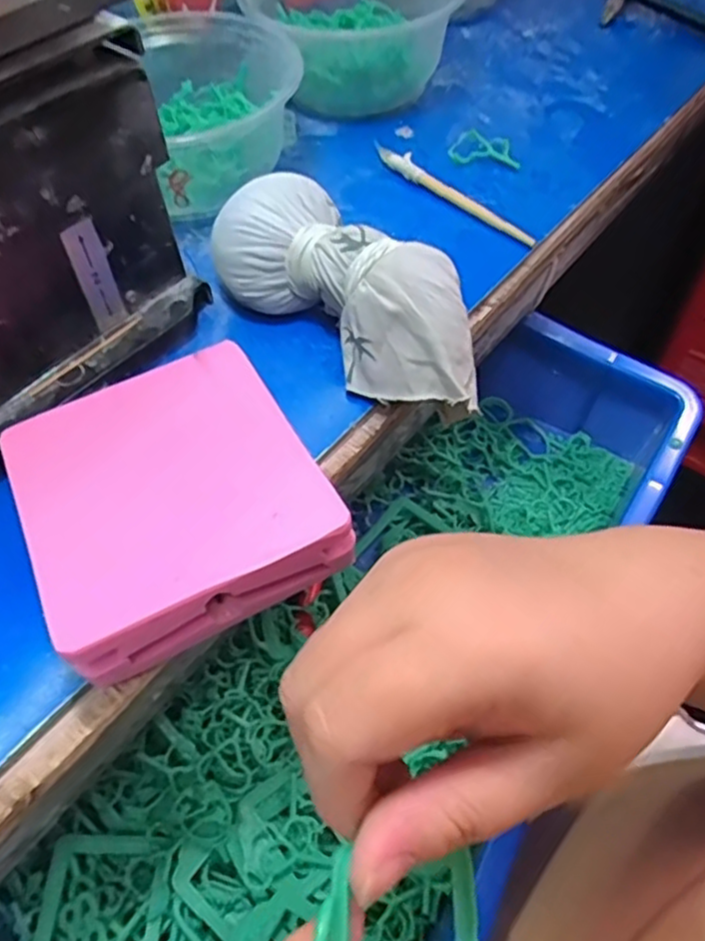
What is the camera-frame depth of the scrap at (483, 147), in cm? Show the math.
Edge pixels: (448, 155), (519, 162)
True size parallel to the image plane ≈ 4.1 cm
Size in pixels = √((519 − 448)² + (162 − 155)²) = 71 px
Focal length ≈ 670 px
Distance from the camera = focal length × true size / size in pixels = 670 × 4.1 / 71 = 38.7 cm
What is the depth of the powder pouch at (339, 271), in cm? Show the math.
Edge pixels: (212, 225), (476, 372)
True size parallel to the image plane ≈ 13.2 cm
Size in pixels = √((476 − 212)² + (372 − 225)²) = 302 px
Distance from the camera = focal length × true size / size in pixels = 670 × 13.2 / 302 = 29.3 cm
